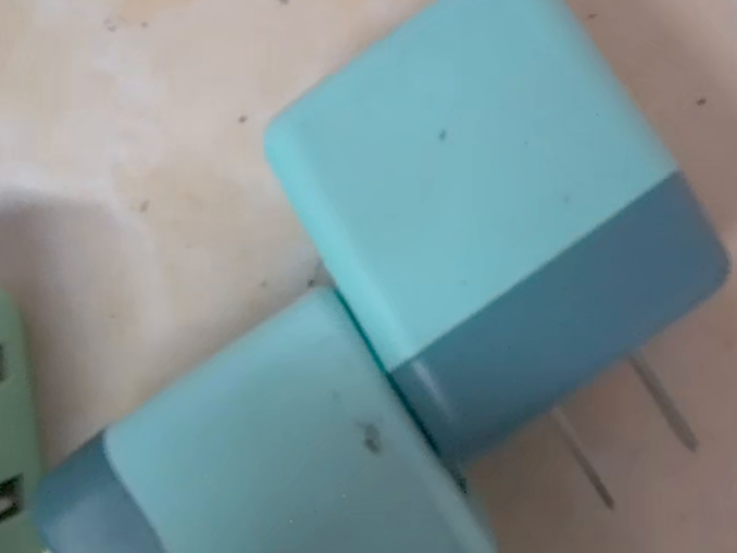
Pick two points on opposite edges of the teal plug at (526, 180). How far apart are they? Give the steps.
Real span: about 4.0 cm
Opposite edges: (346, 301), (635, 107)
Apparent span = sqrt((635 - 346)^2 + (301 - 107)^2) = 348 px
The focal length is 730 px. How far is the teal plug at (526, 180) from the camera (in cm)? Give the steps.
Distance = focal length * real span / apparent span = 730 * 4.0 / 348 = 8.4 cm
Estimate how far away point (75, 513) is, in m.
0.086
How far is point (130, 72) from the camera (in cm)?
11.2
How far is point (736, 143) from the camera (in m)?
0.108
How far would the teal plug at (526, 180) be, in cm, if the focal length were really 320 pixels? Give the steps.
Distance = focal length * real span / apparent span = 320 * 4.0 / 348 = 3.7 cm
